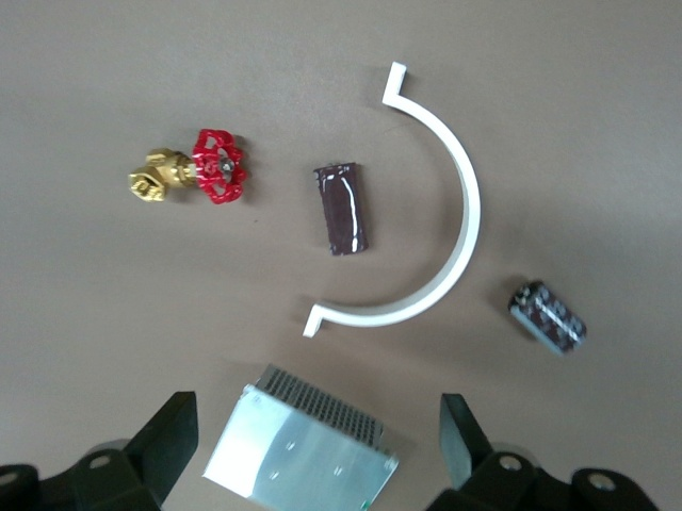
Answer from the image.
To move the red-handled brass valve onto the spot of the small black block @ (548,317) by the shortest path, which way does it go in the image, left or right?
right

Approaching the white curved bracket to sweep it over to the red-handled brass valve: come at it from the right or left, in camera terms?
right

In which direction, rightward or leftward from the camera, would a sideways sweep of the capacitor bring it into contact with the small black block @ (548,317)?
rightward

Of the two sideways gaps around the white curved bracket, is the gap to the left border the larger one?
yes

